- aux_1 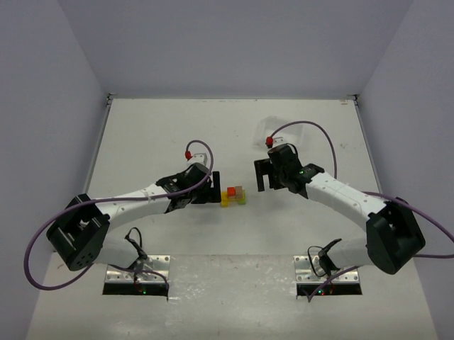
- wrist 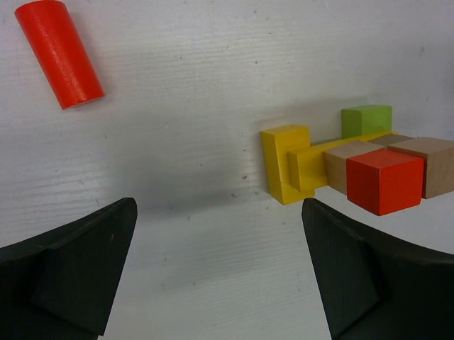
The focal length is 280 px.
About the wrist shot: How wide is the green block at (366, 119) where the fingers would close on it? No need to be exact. 20 mm.
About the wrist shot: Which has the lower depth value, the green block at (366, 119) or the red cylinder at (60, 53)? The red cylinder.
